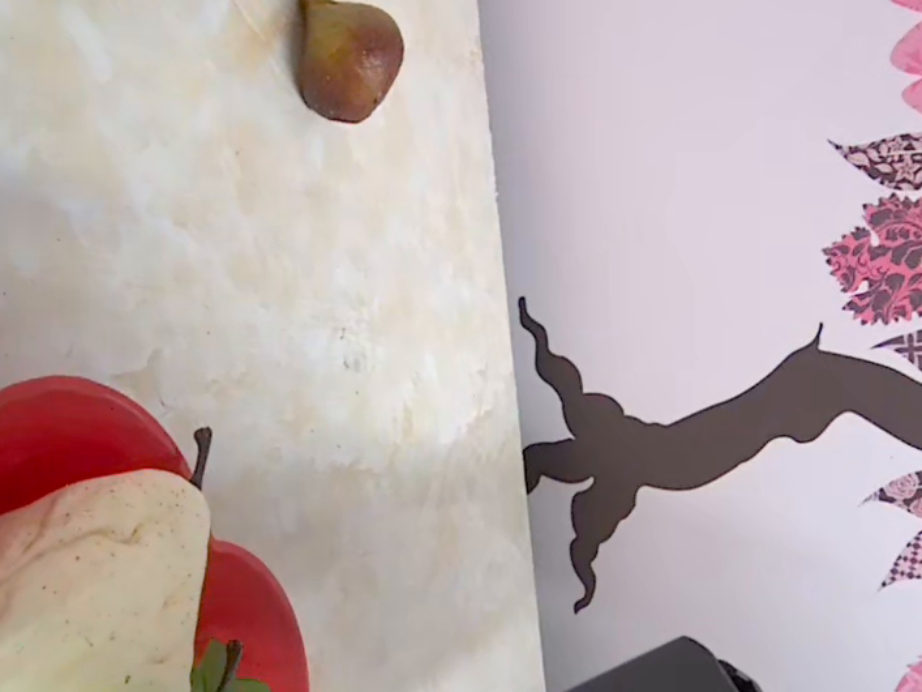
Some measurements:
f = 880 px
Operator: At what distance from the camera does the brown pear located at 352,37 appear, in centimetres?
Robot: Maybe 40.5 cm.
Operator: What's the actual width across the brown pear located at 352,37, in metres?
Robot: Somewhere near 0.049 m.
